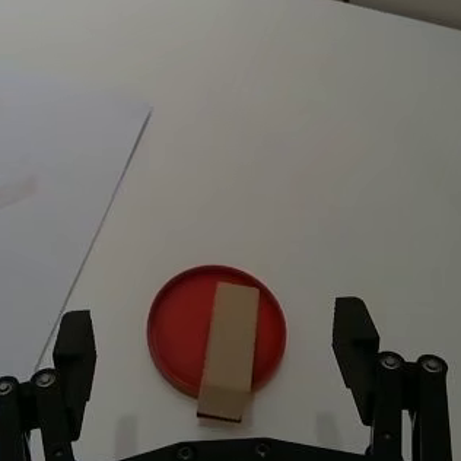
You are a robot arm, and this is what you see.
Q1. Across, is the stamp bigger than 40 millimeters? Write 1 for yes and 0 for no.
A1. 0

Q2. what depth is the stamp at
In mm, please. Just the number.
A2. 221

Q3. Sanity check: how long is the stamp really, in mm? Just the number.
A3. 53

